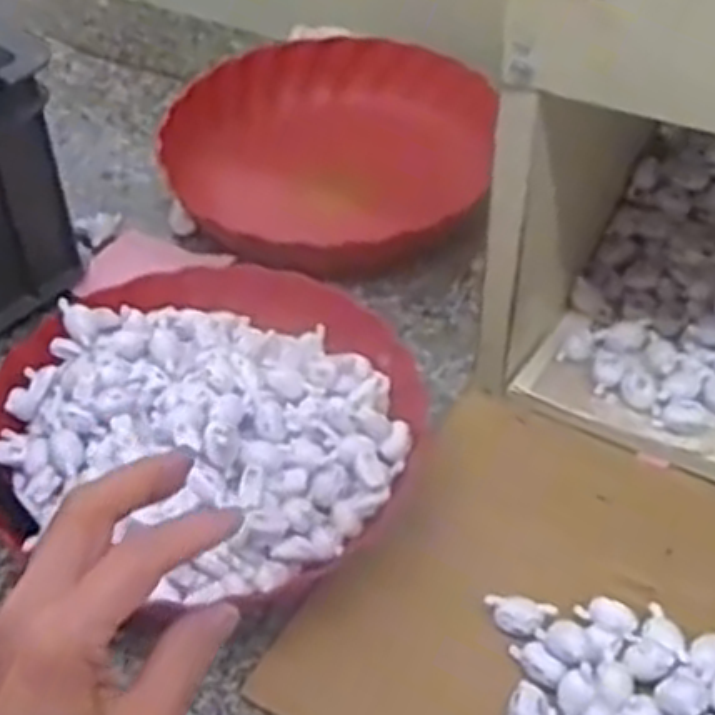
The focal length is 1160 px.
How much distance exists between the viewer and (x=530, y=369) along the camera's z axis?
0.693 metres

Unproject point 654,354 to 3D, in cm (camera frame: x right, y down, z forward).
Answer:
(17.4, -0.2, 69.3)

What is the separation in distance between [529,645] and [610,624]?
4.1 centimetres

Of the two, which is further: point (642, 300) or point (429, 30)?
point (429, 30)

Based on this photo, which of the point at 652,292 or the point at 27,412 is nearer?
the point at 27,412

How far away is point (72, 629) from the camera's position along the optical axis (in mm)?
379

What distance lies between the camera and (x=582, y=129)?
671mm

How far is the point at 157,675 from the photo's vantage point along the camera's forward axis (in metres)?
0.400

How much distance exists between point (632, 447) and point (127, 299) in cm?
31.5

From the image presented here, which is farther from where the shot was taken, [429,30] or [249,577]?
[429,30]

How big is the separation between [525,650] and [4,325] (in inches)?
15.73

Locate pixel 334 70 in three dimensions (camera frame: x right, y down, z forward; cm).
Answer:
(-1.9, -22.4, 90.6)

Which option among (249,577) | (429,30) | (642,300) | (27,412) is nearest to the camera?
(249,577)

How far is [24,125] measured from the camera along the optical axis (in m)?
0.679

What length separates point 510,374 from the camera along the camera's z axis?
0.690m

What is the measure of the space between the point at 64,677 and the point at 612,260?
475 millimetres

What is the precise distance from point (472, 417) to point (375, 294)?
12.7 cm

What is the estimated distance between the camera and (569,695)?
539 millimetres

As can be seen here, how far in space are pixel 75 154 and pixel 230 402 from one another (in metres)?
0.373

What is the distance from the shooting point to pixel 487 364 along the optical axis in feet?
2.223

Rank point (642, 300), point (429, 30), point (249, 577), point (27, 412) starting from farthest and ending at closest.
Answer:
point (429, 30) > point (642, 300) > point (27, 412) > point (249, 577)

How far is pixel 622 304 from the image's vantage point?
2.387 feet

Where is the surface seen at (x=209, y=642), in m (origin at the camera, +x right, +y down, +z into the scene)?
(-0.053, 0.102, 0.415)
